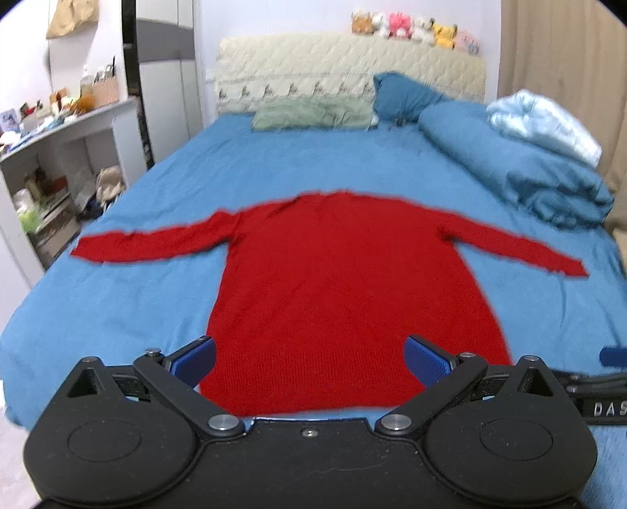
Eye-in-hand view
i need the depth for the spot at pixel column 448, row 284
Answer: The depth is 44.7 centimeters.
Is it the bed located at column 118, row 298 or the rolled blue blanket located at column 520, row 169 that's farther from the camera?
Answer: The rolled blue blanket is further away.
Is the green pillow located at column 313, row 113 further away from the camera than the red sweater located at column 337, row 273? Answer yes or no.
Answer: Yes
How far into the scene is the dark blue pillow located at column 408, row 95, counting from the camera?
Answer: About 135.2 centimeters from the camera.
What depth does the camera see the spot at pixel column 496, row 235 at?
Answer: Maybe 56.4 centimeters.
